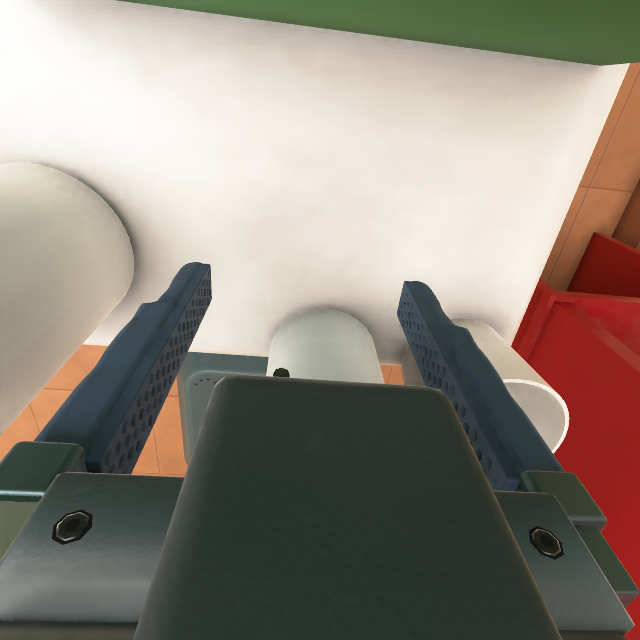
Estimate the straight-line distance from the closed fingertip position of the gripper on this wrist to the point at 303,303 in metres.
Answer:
0.077

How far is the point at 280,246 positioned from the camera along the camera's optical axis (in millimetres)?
226

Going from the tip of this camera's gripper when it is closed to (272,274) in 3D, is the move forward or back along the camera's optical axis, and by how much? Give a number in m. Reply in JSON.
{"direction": "forward", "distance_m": 0.066}

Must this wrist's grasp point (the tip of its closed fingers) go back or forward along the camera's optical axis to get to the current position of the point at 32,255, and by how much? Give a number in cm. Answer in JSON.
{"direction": "back", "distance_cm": 2.1}

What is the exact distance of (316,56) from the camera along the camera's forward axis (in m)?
0.180

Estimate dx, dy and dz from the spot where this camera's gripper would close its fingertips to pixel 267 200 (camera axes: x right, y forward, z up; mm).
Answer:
(-23, 44, 52)

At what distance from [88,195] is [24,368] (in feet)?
0.331

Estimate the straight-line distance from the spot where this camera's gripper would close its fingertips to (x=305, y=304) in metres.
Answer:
0.077

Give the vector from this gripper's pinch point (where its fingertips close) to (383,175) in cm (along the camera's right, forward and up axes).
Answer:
(3.9, 4.0, 6.4)

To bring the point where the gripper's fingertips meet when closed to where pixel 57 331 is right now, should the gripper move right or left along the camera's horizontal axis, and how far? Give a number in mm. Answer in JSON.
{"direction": "left", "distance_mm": 98}

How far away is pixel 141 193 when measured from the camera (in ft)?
0.685

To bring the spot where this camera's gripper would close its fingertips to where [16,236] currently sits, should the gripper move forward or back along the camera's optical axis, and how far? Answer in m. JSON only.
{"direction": "back", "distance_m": 0.023}

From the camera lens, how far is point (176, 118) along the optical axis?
191 millimetres

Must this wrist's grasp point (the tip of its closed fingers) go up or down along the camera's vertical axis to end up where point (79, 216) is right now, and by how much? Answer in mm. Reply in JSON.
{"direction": "up", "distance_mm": 35}

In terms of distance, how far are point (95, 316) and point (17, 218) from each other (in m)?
0.052

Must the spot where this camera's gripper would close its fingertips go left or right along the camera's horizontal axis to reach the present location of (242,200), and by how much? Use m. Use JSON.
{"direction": "left", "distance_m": 0.037}

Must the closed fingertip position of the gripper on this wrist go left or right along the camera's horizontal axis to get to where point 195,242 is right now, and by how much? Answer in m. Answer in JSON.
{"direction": "left", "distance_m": 0.066}

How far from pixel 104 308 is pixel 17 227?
0.182ft

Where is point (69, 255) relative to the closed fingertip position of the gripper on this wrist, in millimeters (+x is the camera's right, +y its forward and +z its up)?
(-101, -3, 14)

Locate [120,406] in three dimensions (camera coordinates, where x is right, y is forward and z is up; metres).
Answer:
(-0.044, 0.087, -0.019)
